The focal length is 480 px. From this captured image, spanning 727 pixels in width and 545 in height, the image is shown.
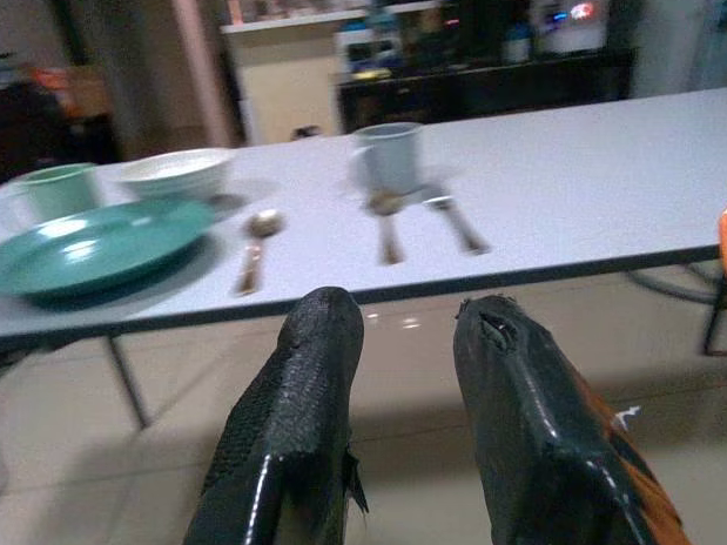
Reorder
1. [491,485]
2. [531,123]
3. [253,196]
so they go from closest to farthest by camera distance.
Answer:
[491,485]
[253,196]
[531,123]

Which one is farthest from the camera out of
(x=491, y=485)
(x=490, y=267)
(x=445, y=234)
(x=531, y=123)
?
(x=531, y=123)

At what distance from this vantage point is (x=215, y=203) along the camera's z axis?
0.66m

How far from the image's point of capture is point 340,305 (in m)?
0.09

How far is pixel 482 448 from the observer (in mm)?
81

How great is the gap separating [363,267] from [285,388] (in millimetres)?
378

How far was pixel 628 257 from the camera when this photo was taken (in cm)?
40.9

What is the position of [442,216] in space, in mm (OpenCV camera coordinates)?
(87, -61, 530)

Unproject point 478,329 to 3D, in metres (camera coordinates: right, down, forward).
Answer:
(0.021, 0.010, 0.085)

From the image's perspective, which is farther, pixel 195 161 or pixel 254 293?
pixel 195 161

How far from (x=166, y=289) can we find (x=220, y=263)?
2.33 inches

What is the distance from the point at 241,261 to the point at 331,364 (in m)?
0.42

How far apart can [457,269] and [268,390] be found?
1.209 feet

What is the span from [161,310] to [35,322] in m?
0.11

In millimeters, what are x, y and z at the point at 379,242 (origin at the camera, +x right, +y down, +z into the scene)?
(17, -30, 487)

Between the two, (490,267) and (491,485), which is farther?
(490,267)

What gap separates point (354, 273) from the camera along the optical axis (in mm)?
435

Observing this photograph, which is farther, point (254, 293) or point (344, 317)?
point (254, 293)

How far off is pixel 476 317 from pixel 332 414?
35 mm

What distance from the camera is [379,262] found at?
0.45 meters

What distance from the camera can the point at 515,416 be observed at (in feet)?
0.22

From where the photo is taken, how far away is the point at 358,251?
1.550ft

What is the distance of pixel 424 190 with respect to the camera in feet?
2.01
